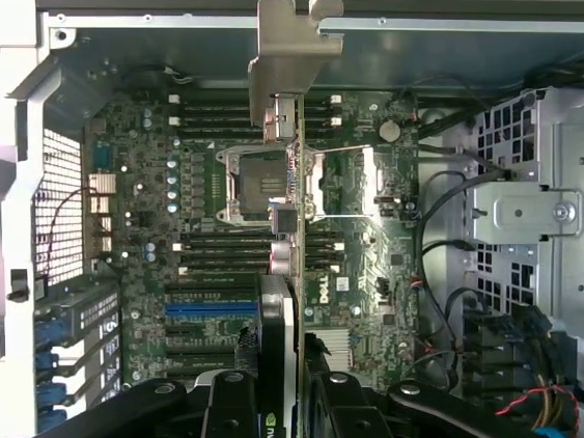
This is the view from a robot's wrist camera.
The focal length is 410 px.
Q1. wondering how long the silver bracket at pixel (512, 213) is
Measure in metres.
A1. 0.092 meters

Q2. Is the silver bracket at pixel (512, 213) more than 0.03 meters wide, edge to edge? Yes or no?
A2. yes

